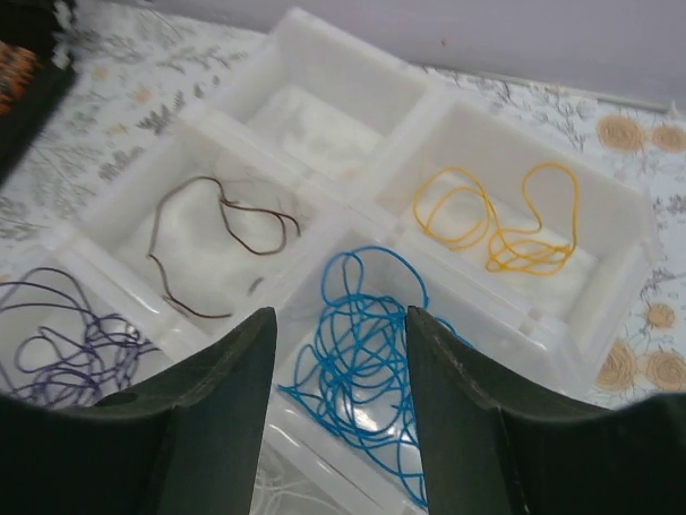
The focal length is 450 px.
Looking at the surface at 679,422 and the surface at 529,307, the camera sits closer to the surface at 679,422.
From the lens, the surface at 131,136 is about 41 cm away.
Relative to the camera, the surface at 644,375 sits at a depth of 30 cm.
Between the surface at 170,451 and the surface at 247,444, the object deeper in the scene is the surface at 247,444.
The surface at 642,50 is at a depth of 37 cm.
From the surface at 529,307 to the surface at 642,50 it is 28 cm.
